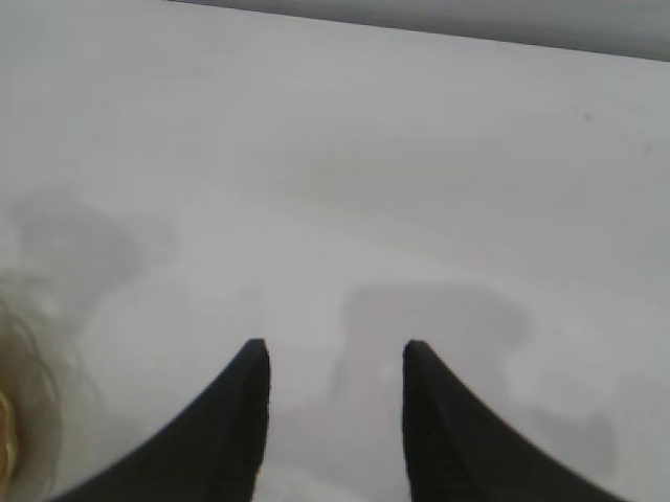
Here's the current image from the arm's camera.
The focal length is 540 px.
Tell me the distance from the viewpoint to the spot at pixel (283, 415). 24.6 cm
Distance of the spot at pixel (402, 114) from the lens? 27.0 cm
What's the camera depth reading for the spot at pixel (302, 374)? 24.8 cm
Estimate the distance between the camera and the spot at pixel (479, 59). 27.3 cm
